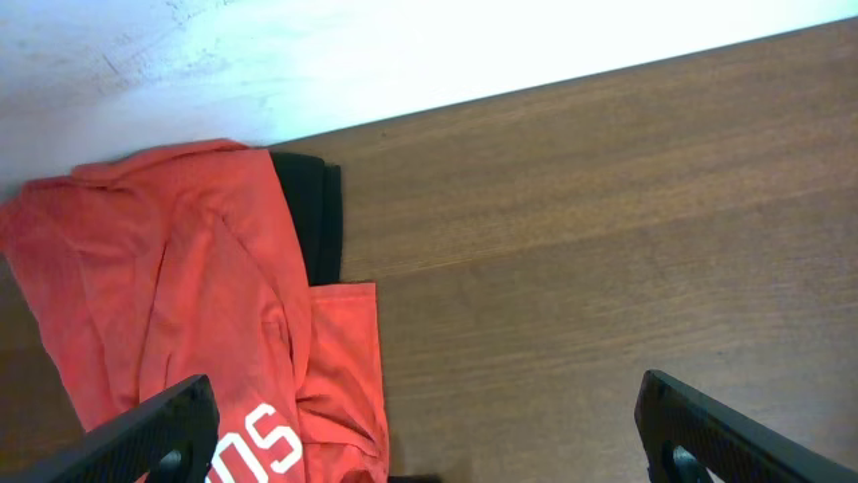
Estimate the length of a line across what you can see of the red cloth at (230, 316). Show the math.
Actual span ~ 30.7 cm
Edge pixels: (40, 333), (374, 304)
Span in the image = sqrt((374 - 40)**2 + (333 - 304)**2) = 335 px
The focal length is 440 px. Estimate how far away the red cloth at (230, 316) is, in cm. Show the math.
Distance = focal length * actual span / span in the image = 440 * 30.7 / 335 = 40.3 cm
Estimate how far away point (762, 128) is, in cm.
37.2
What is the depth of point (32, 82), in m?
0.29
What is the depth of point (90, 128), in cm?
35.1
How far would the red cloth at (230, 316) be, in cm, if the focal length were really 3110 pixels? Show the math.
Distance = focal length * actual span / span in the image = 3110 * 30.7 / 335 = 285.0 cm
